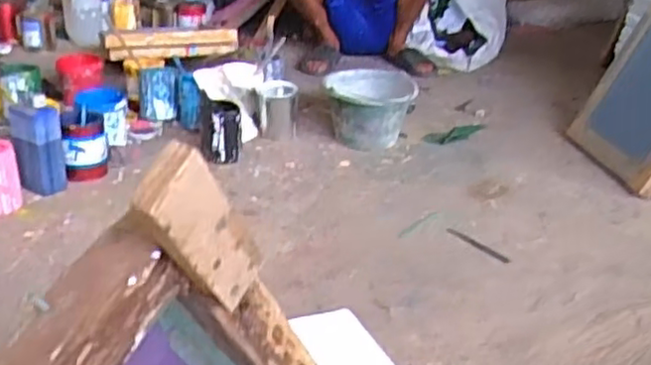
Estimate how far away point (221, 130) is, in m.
1.585
